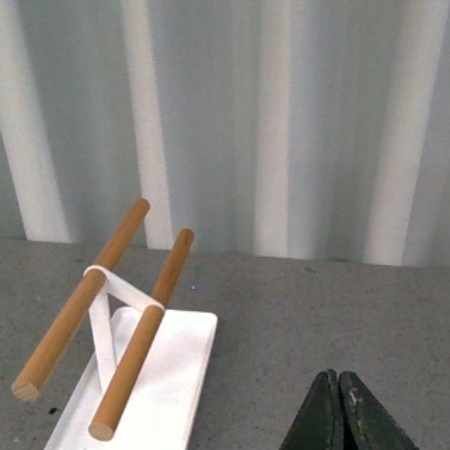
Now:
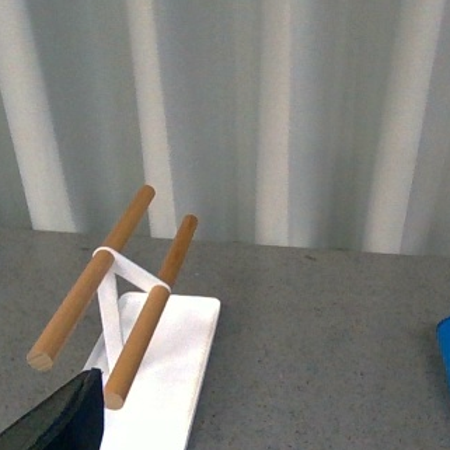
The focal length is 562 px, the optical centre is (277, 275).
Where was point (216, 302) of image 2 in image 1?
[213, 317]
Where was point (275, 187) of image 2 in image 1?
[274, 197]
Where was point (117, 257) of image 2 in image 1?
[108, 276]
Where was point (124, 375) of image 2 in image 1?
[114, 403]
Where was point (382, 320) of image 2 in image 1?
[383, 336]
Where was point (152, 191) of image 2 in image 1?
[146, 204]
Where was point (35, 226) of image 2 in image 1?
[29, 236]
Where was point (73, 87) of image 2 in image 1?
[67, 96]
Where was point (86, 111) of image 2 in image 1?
[80, 120]
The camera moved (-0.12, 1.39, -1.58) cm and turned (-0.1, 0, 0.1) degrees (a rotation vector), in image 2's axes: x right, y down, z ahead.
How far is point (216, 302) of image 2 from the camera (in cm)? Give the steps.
Match in image 1: (213, 317)
Lens distortion: small
Without the rotation = (213, 317) rotated by (0.1, 0, -0.1) degrees = (213, 316)
Shift in y = 316 - 302 = 14 px
Pixels from centre = 316 - 275 = 41 px
Depth = (focal length × move down - pixels from centre × move ahead) / shift = (562 × 1.39 - 41 × (-1.58)) / 14 = (781.18 - (-64.78)) / 14 = 845.96 / 14 = 60.4 cm
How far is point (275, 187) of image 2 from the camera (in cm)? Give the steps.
Match in image 1: (274, 197)
Lens distortion: small
Without the rotation = (274, 197) rotated by (0.1, 0, -0.1) degrees = (274, 196)
Shift in y = 196 - 187 = 9 px, too small to triangulate
Depth ≈ 67.5 cm
